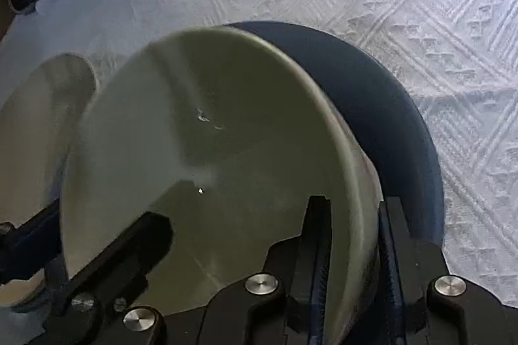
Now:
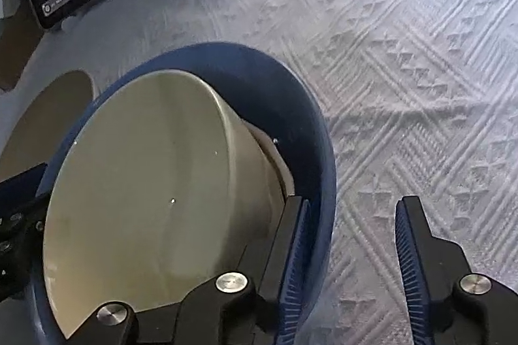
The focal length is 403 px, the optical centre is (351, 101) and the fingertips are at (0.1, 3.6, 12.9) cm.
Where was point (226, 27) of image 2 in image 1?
[230, 8]
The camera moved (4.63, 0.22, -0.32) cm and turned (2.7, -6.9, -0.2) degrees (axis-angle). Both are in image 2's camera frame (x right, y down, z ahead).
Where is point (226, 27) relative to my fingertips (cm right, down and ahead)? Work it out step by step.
Same point in image 1: (230, 8)
Lens distortion: small
Corrected for the turn = (230, 8) rotated by (-2.7, 6.9, 0.2) degrees = (282, 30)
Disparity in x = 282 - 226 = 56 px
Pixels from centre = 282 - 351 = -69 px
Depth = (focal length × move right - pixels from centre × move ahead) / disparity = (403 × 4.63 - (-69) × (-0.32)) / 56 = (1865.89 - 22.08) / 56 = 1843.81 / 56 = 32.9 cm
Right of the camera ≈ -10.7 cm
Down from the camera ≈ -6.3 cm
Offset = (right, down, depth) - fingertips = (-10.7, -6.3, 32.9) - (0.1, 3.6, 12.9) = (-10.8, -9.9, 20.0) cm
Would the fingertips close on that exact spot? no
